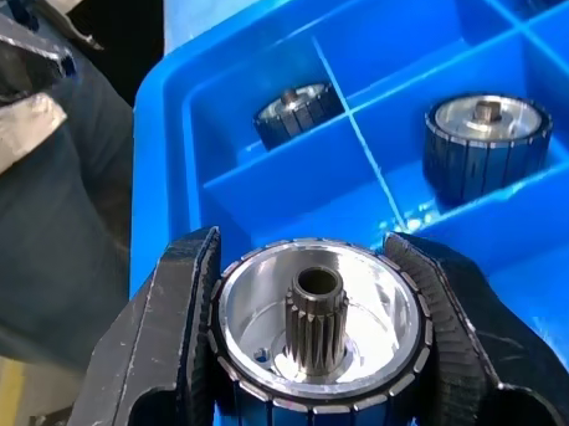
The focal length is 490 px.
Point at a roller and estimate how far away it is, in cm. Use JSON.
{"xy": [319, 365], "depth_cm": 7.2}
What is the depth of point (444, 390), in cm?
7.0
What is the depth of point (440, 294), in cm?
7.4
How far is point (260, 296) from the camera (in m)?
0.080
